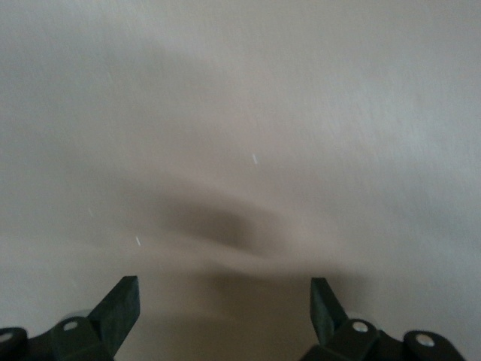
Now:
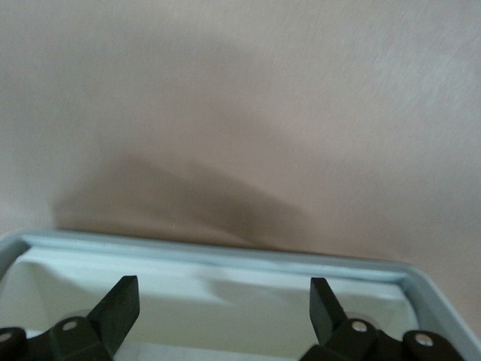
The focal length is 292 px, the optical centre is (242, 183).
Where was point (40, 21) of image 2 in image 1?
hidden
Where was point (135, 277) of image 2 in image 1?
on the gripper
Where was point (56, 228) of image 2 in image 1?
out of view
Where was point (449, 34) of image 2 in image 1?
hidden
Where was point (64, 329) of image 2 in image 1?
on the gripper
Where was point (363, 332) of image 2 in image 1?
on the gripper
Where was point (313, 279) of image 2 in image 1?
on the gripper
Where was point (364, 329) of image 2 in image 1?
on the gripper
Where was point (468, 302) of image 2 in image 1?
out of view
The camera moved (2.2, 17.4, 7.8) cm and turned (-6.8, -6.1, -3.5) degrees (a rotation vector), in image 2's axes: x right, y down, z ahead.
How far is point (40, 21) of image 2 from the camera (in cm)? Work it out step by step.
In image 1: hidden, so can't triangulate
Depth ≈ 16.1 cm
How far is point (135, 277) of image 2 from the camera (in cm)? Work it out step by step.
In image 1: it moves with the camera, so can't triangulate
Depth ≈ 14.9 cm
